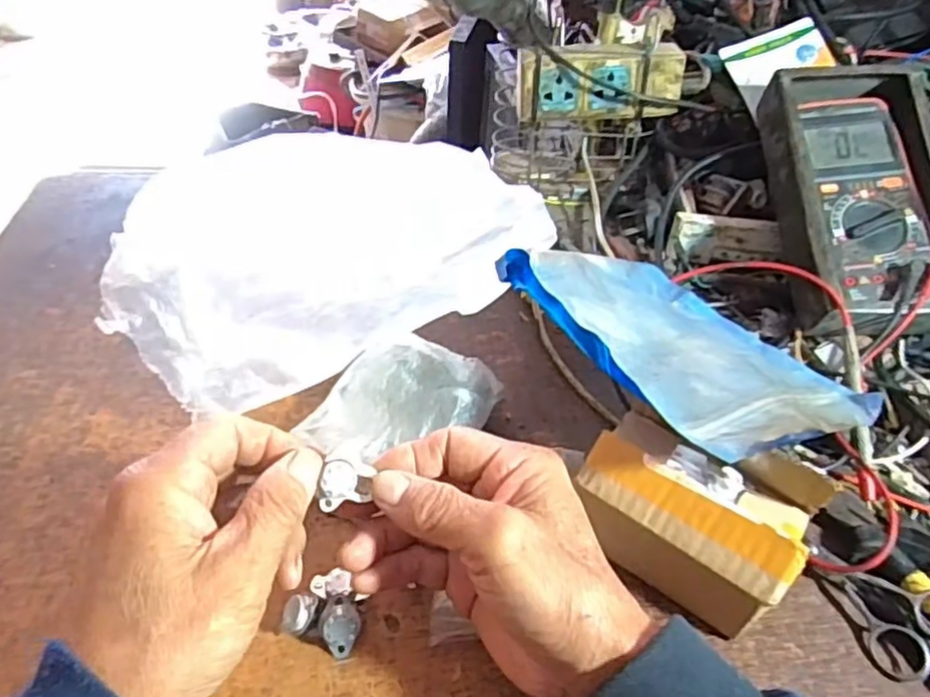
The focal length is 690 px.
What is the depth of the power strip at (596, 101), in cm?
57.4
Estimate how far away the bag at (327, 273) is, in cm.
49.2
